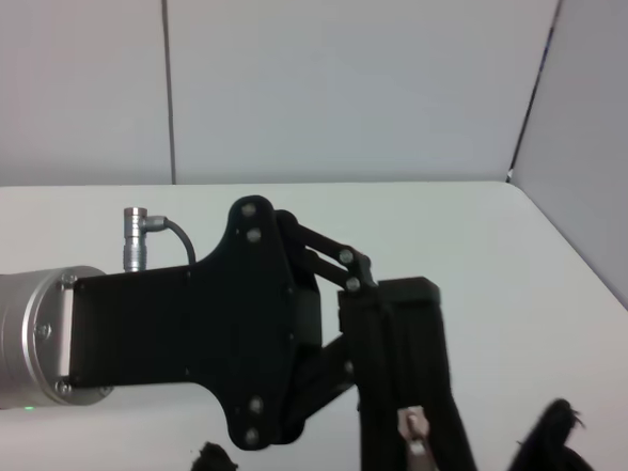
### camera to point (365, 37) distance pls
Approximately 666 mm

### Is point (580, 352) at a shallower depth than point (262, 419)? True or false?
False

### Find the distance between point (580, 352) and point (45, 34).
Approximately 557 mm

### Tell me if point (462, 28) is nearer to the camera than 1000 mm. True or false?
True

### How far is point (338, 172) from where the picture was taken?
Approximately 754 mm

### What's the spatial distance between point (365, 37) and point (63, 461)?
Approximately 477 mm

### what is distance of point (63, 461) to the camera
Approximately 406 mm

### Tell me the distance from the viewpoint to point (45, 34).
Approximately 618 mm

